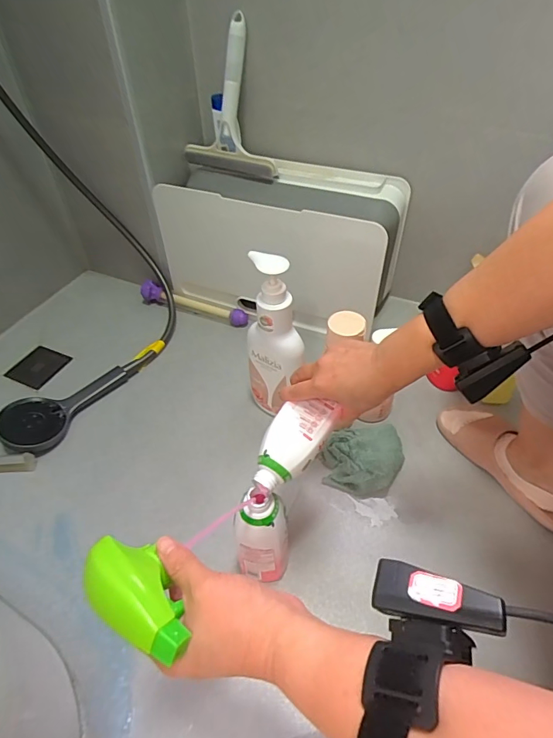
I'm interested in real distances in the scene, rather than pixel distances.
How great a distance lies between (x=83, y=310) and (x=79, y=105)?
43.2cm

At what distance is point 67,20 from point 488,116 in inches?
32.35

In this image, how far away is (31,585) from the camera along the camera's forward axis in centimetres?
59.9

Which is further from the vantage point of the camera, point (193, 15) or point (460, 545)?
point (193, 15)

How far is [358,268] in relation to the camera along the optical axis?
0.798m

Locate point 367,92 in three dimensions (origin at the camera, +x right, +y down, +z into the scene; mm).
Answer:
(155, -470, 733)

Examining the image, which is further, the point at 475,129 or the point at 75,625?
the point at 475,129

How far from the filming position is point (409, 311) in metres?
1.003

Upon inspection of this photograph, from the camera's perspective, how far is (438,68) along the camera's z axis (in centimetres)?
67.6

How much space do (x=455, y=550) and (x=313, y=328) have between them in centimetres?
49.6

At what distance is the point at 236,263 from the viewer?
0.912m

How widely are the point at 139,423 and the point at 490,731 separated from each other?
2.331 ft

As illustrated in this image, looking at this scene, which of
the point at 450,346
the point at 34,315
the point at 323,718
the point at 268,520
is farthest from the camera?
the point at 34,315

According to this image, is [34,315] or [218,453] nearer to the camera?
[218,453]

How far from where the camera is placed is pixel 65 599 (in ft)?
1.908

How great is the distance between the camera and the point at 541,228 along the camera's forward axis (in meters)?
0.329

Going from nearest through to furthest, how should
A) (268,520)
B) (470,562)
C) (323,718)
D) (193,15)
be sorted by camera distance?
1. (323,718)
2. (268,520)
3. (470,562)
4. (193,15)

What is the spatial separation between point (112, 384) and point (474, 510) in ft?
2.236

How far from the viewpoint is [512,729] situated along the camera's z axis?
16.9 centimetres

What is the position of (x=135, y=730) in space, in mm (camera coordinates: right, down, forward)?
(-162, 412, 491)

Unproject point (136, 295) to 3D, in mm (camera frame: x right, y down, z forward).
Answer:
(-352, -183, 1080)

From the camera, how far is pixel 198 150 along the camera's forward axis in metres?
0.929

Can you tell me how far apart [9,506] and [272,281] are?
1.812ft
